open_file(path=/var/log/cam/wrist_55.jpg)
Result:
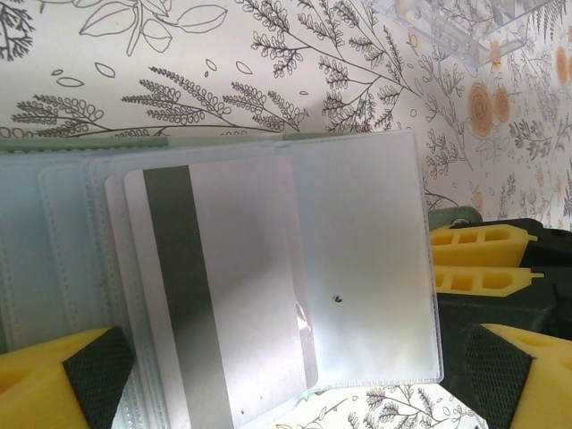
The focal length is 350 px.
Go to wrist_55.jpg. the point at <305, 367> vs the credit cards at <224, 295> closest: The credit cards at <224, 295>.
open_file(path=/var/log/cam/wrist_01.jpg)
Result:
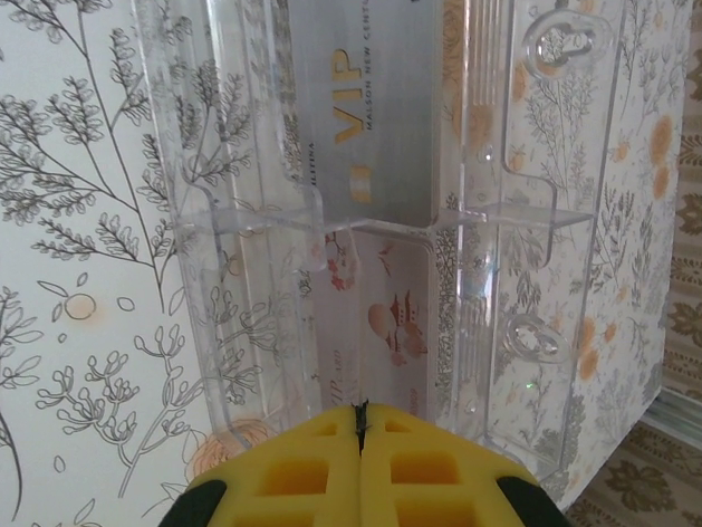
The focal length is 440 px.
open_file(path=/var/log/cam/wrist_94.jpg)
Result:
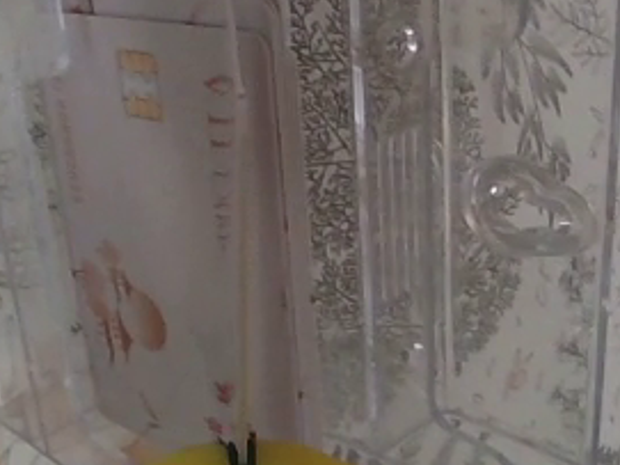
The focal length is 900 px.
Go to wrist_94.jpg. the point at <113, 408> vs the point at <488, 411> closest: The point at <113, 408>.
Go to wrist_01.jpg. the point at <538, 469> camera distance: 15.2 inches.
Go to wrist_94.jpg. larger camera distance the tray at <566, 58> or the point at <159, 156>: The tray at <566, 58>.
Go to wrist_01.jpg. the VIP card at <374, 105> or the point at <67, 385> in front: The VIP card at <374, 105>.
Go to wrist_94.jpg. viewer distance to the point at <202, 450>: 3.6 inches.
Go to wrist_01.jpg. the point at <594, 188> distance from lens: 12.6 inches.
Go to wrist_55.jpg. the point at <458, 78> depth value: 9.1 inches.
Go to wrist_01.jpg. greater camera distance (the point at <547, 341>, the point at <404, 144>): The point at <547, 341>.
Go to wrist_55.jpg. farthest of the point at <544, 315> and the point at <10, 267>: The point at <544, 315>.
